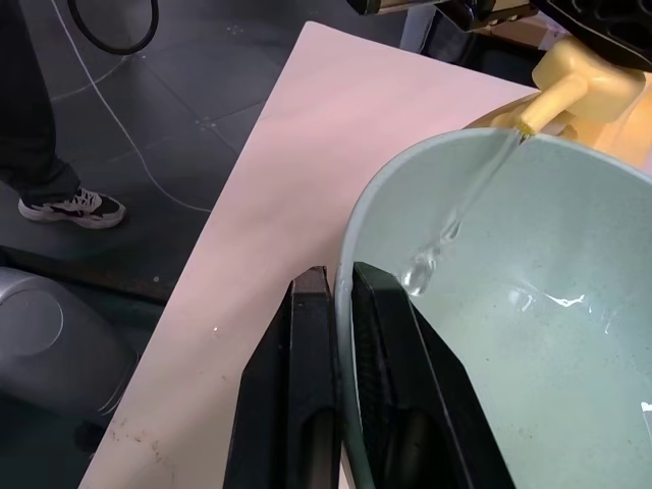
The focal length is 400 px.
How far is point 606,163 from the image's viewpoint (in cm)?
13.2

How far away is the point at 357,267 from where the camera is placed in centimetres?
8.6

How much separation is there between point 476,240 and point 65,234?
1110 millimetres

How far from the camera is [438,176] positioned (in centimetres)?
12.4

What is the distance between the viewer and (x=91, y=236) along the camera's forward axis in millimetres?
1016

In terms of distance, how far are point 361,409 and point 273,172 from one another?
11.21 inches

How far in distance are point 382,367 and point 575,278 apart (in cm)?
12.3

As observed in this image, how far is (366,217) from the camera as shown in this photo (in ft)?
0.309

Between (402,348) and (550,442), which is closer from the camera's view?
(402,348)

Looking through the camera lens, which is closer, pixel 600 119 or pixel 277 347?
pixel 277 347

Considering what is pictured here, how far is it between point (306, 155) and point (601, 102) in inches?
9.75

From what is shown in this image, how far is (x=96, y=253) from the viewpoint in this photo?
99.2cm

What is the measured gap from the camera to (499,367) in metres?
0.143

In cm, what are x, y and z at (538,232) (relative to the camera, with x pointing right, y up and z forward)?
(8.1, 0.4, 14.8)

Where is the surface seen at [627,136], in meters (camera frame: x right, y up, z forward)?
(0.127, 0.045, 0.165)

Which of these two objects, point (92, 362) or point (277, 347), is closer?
point (277, 347)

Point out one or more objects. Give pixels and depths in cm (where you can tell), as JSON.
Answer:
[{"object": "pump spout", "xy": [566, 87], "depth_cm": 13.2}, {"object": "thin clear stream", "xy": [459, 215]}]

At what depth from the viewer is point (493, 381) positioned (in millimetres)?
140
